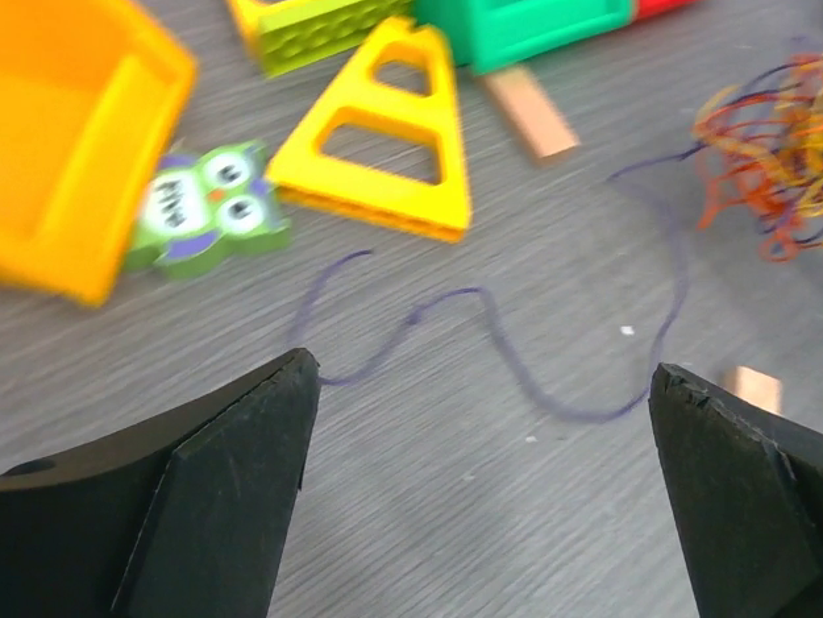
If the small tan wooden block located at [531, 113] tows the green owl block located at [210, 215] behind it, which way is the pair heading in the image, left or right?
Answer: right
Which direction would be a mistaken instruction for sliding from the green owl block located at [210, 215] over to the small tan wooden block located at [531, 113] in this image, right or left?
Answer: left
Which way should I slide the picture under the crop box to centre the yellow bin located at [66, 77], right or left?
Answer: right
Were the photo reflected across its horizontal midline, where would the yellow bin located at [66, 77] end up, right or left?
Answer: left
